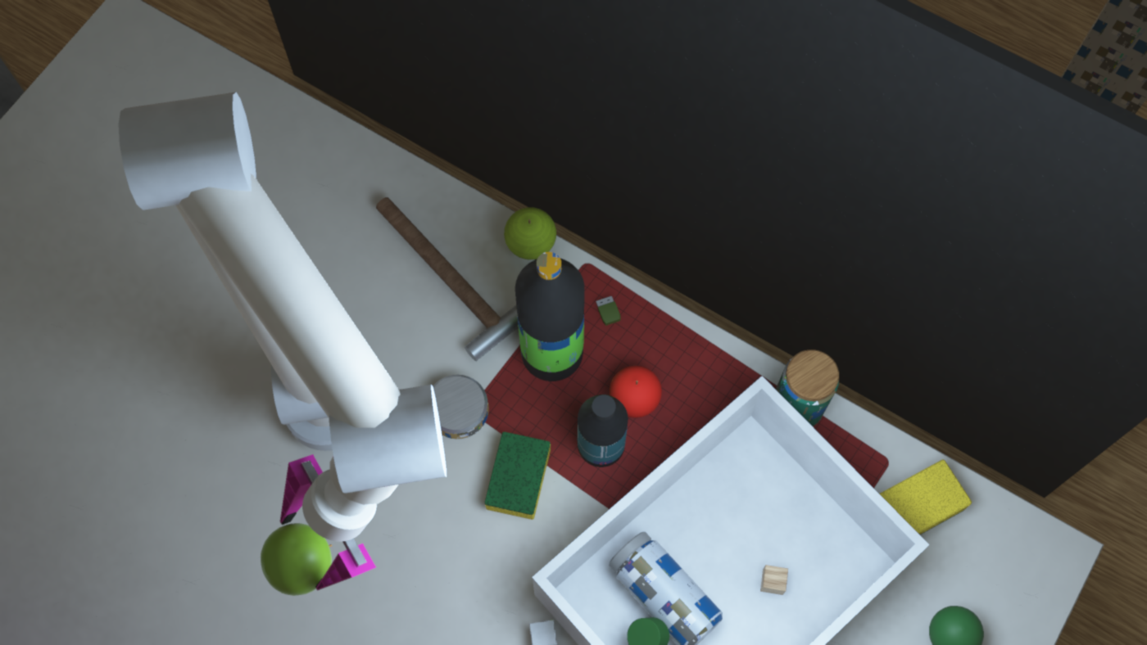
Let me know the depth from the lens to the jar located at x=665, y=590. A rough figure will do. Estimated at 1.8 metres.
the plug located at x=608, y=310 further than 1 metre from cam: Yes.
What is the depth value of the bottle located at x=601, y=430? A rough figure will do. The camera is 1.8 metres from the bottle located at x=601, y=430.
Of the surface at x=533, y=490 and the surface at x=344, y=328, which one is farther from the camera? The surface at x=533, y=490 is the more distant one.
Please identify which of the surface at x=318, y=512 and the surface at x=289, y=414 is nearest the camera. The surface at x=318, y=512 is closer to the camera.
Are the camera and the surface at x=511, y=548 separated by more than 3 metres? No.
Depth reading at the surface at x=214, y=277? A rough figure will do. The camera is 2.0 metres from the surface at x=214, y=277.
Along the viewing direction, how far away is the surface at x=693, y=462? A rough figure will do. The depth is 1.9 metres.
